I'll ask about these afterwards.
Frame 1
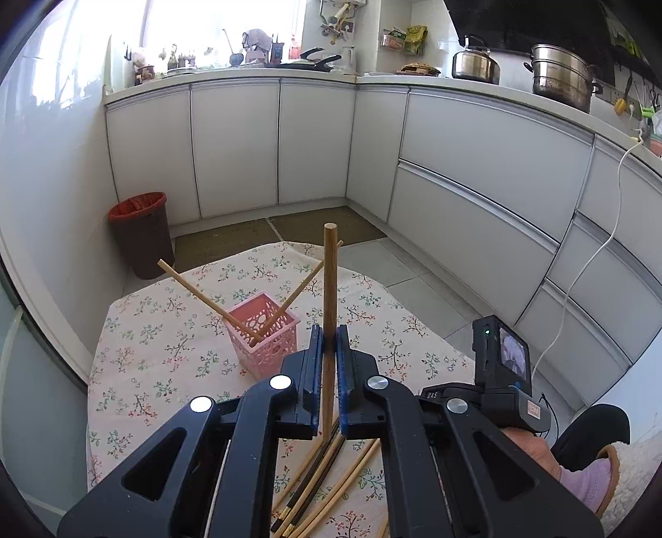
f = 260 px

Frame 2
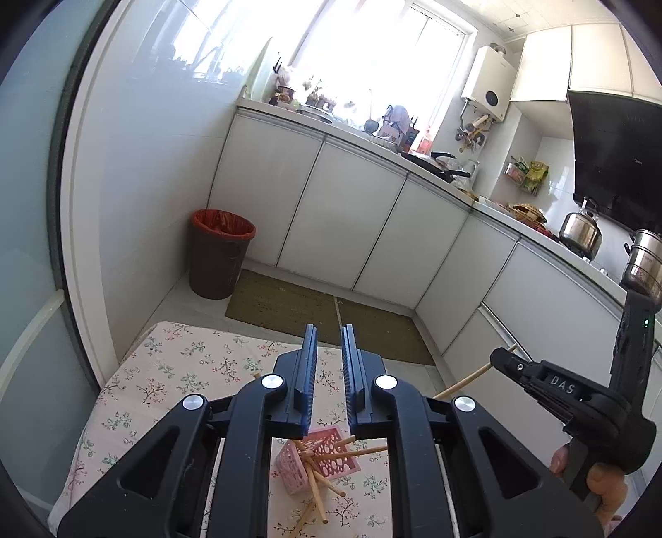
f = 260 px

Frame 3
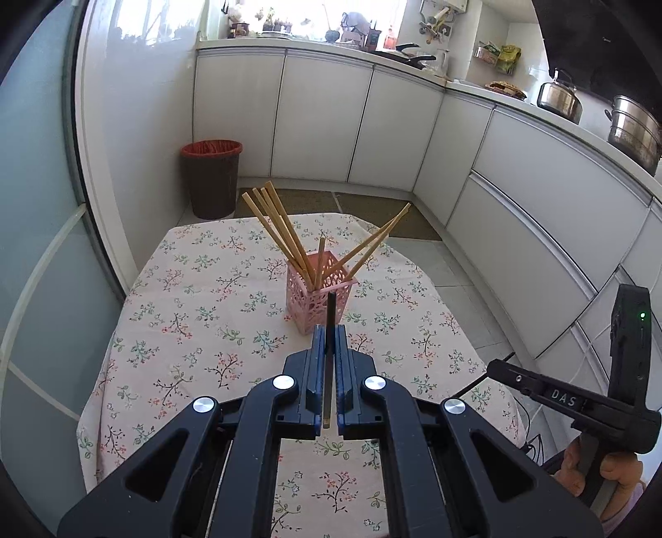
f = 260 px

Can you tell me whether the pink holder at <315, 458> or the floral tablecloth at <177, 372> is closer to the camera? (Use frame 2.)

The pink holder, it seems.

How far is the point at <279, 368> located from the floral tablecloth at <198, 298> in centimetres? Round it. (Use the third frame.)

They're about 19 centimeters apart.

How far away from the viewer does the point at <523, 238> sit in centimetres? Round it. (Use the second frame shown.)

It's roughly 80 centimeters from the lens.

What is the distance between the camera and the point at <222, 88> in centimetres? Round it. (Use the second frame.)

About 62 centimeters from the camera.

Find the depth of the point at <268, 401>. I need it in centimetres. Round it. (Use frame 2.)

The depth is 7 centimeters.

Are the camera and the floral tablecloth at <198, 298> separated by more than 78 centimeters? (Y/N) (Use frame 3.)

N

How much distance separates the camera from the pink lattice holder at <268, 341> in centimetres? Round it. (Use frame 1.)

Depth: 28 centimeters.

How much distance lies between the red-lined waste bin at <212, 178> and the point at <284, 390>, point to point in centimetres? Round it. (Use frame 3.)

Straight line: 100 centimeters.

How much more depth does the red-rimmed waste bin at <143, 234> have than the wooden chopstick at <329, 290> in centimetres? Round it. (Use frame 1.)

Around 64 centimeters, I think.

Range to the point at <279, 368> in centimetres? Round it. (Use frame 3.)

It's roughly 33 centimeters from the lens.

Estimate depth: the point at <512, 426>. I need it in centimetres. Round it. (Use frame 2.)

Estimated at 57 centimeters.

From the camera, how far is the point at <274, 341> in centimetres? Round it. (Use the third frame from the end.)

Estimated at 30 centimeters.

